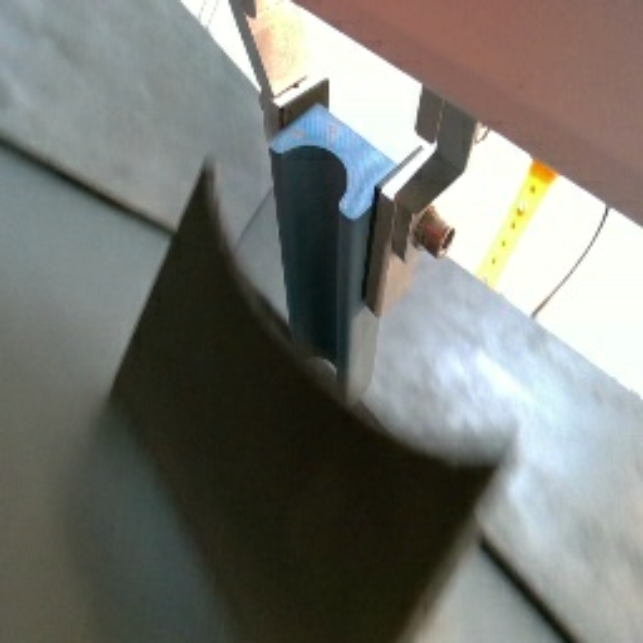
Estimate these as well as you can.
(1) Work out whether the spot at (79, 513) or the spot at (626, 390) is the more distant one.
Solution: The spot at (626, 390)
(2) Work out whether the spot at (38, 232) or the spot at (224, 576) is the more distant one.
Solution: The spot at (38, 232)
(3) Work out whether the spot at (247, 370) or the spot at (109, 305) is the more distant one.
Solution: The spot at (109, 305)
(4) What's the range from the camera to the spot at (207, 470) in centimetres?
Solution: Approx. 12.1 cm
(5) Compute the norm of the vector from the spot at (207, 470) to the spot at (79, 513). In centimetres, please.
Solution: Approx. 3.5 cm
